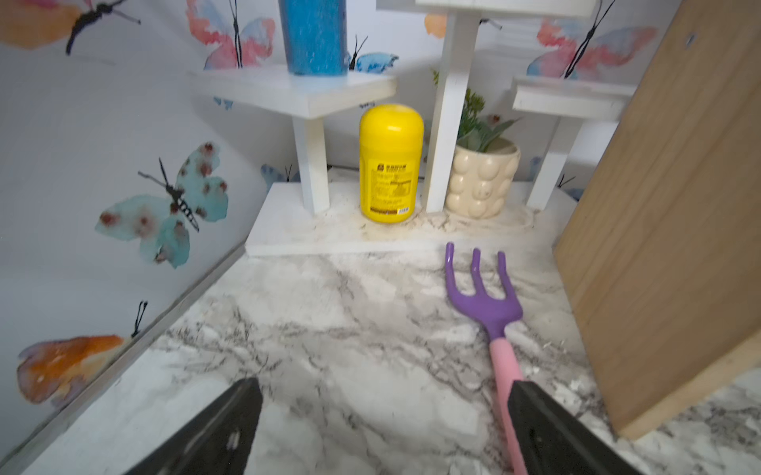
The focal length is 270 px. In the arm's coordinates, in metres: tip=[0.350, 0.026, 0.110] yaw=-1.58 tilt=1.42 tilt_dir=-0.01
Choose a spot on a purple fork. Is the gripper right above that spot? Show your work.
Purple fork: at (486, 304)
Spot straight below the gripper: below the image
Gap right in the image ≈ 0.103 m
Gap up in the image ≈ 0.128 m
Image right, in the arm's axes = (cos(yaw), sin(yaw)) = (cos(-1.58), sin(-1.58)) = (-0.009, -1.000)
Image up, in the arm's axes = (-sin(yaw), cos(yaw)) = (1.000, -0.009)
Move = gap right × image right + gap up × image up = 0.103 × (-0.009, -1.000) + 0.128 × (1.000, -0.009) = (0.127, -0.104) m
Target = tip + move = (0.350, 0.026) + (0.127, -0.104) = (0.477, -0.078) m
Length of the move = √(0.127² + (-0.104)²) = 0.164 m
Lined up (within 0.02 m)? 0.164 ≥ 0.02, so no
